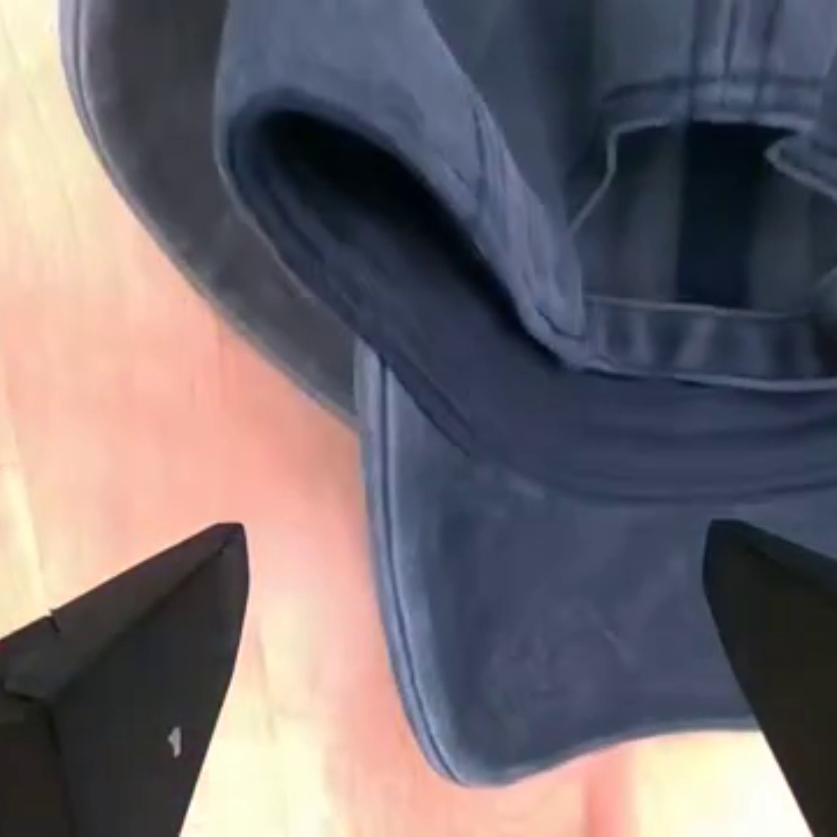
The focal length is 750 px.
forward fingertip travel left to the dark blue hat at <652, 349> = 2 in
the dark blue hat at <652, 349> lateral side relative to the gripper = Right
